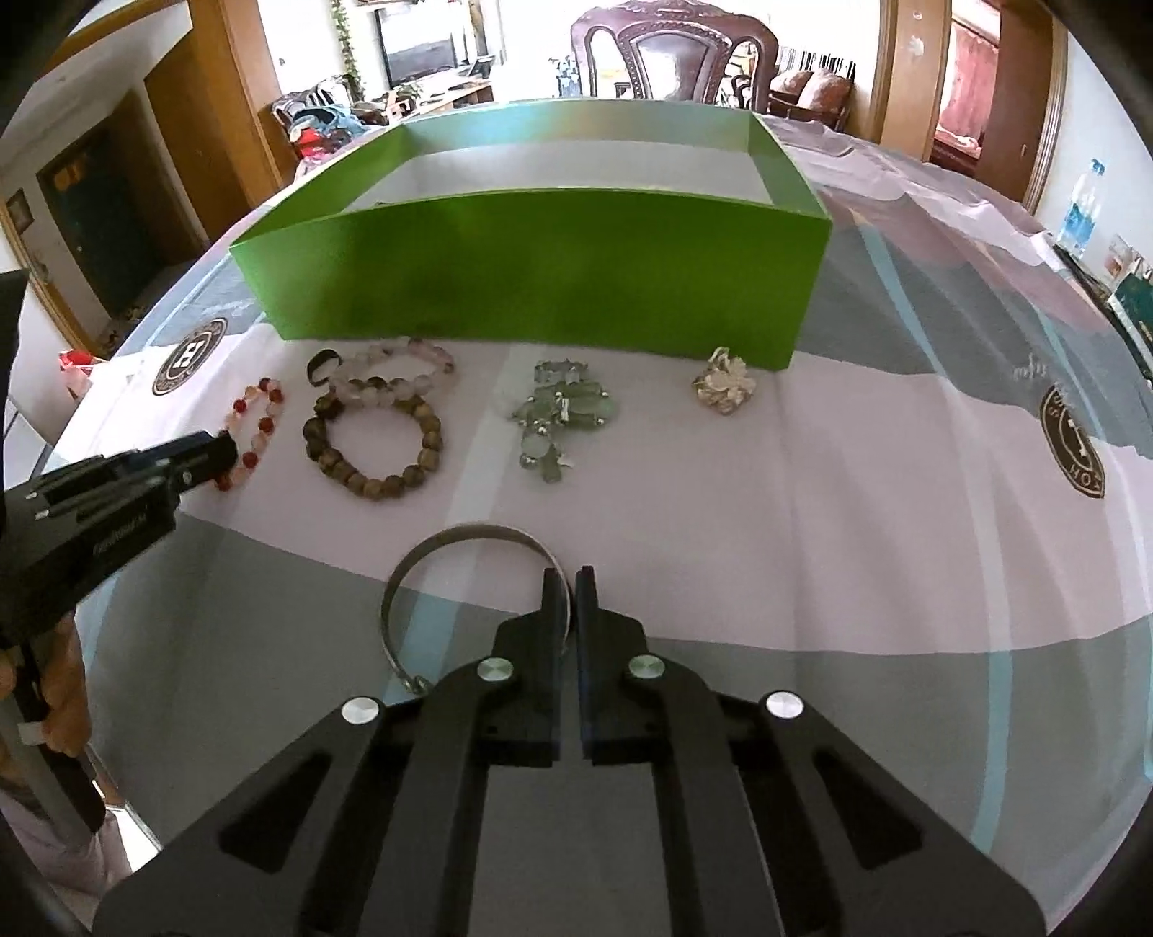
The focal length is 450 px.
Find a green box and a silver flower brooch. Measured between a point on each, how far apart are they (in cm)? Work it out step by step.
Green box: at (532, 266), depth ~ 15.6 cm
Silver flower brooch: at (723, 382), depth ~ 16.3 cm
Gap in the image plane ~ 8.5 cm
Depth gap = 16.3 - 15.6 = 0.7 cm
Straight-line distance = sqrt(gap in the image plane**2 + depth gap**2) = sqrt(8.5**2 + 0.7**2) = 8.5 cm
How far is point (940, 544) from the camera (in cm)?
12.2
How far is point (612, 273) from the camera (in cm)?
15.2
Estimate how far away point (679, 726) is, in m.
0.062
